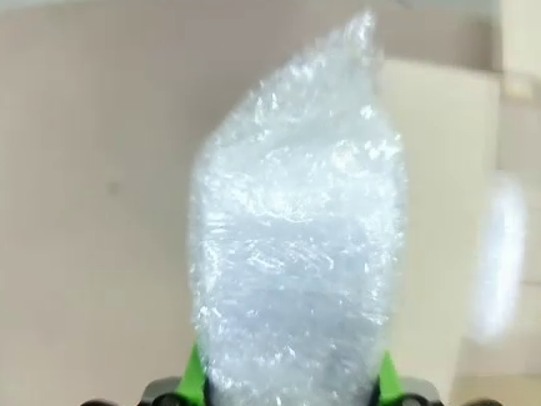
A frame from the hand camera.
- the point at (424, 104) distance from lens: 37.4cm
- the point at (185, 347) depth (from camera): 52.8cm
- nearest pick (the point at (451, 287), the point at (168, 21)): The point at (451, 287)
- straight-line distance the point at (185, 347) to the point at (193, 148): 24.0cm
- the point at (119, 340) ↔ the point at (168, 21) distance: 39.4cm
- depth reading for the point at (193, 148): 50.7cm
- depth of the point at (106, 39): 50.4cm
